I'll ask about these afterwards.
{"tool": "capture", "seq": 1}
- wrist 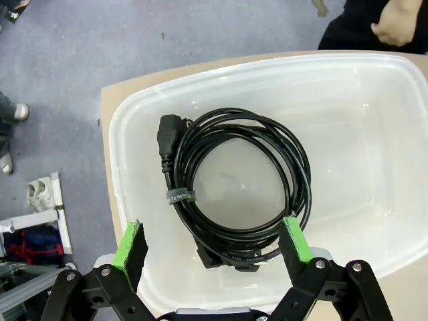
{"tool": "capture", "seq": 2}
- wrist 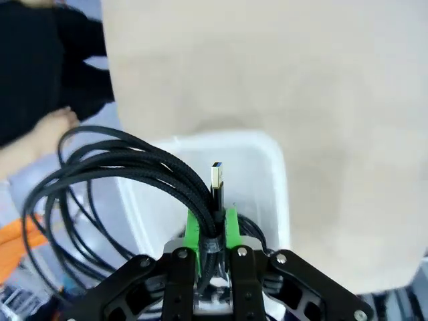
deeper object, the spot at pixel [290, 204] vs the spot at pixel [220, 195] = spot at pixel [290, 204]
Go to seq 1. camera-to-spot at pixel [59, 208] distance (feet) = 4.1
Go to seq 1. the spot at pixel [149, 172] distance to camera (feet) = 0.8
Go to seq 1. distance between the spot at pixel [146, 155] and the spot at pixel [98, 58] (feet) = 4.6
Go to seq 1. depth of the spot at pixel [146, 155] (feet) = 0.8
